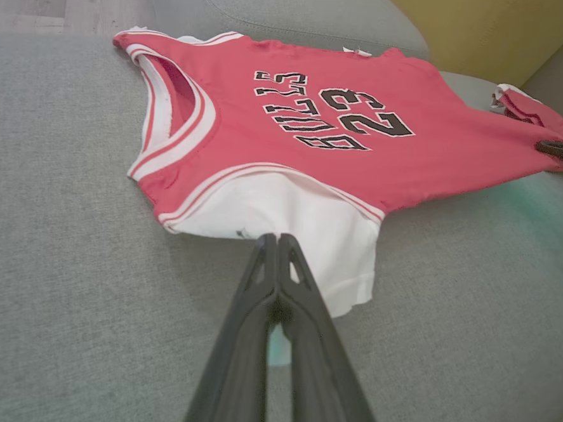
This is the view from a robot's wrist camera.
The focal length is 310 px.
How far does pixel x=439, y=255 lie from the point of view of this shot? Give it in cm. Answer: Its depth is about 26.4 centimetres.
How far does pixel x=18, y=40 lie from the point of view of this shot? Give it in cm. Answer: Its depth is about 28.9 centimetres.
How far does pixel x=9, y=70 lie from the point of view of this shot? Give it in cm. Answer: Its depth is about 25.5 centimetres.
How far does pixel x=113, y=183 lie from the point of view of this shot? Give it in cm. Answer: Its depth is about 21.1 centimetres.
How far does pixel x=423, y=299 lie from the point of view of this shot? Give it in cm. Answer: Its depth is about 23.3 centimetres.
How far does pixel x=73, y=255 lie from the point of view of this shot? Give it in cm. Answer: Its depth is about 17.6 centimetres.
